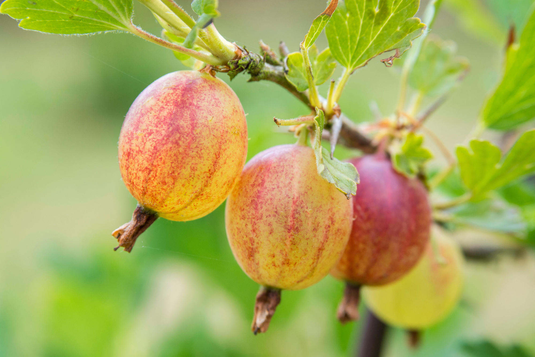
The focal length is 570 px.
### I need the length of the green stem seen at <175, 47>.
0.6 inches.

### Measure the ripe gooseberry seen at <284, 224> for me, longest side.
1.1 inches.

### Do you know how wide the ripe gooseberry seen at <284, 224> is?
0.7 inches.

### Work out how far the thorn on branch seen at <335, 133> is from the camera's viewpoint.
3.4 inches.

